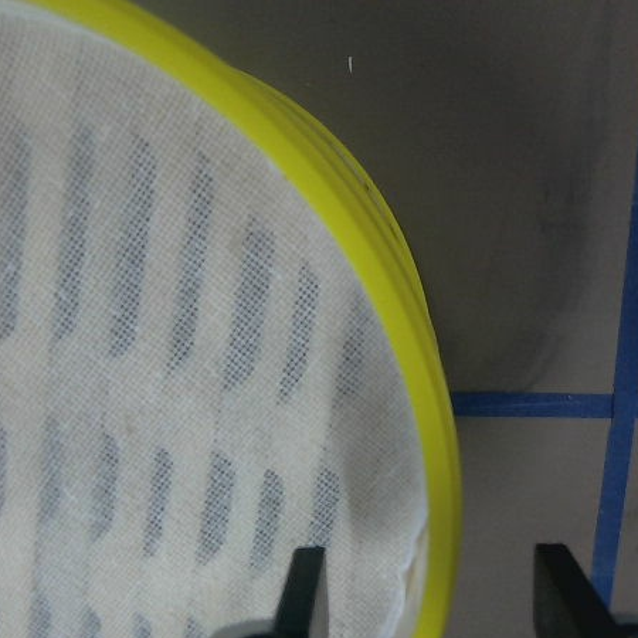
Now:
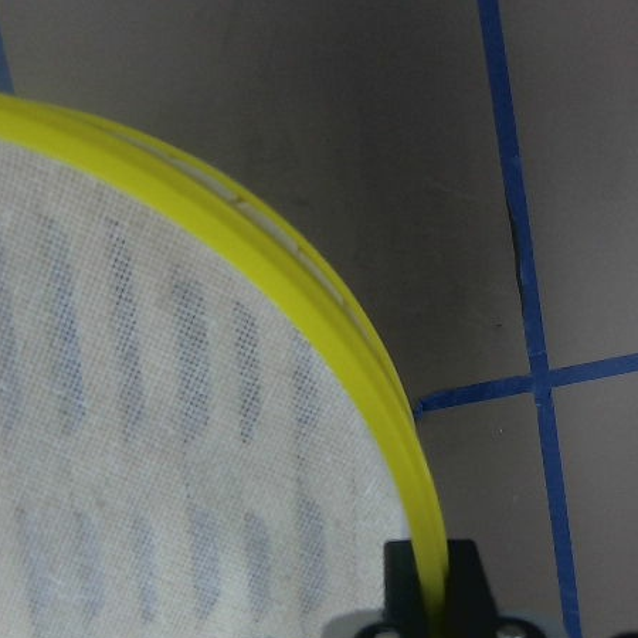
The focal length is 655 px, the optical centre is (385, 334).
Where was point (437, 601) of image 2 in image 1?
moved
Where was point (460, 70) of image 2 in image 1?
out of view
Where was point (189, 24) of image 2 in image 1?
out of view
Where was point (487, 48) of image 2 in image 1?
out of view
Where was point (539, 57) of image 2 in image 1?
out of view
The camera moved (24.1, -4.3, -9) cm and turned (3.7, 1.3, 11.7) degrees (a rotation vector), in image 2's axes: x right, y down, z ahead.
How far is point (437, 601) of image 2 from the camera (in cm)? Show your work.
Same point in image 1: it moved, so can't triangulate
Depth ≈ 14.0 cm
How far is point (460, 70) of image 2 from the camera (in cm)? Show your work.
Same point in image 1: out of view, so can't triangulate
Depth ≈ 32.2 cm
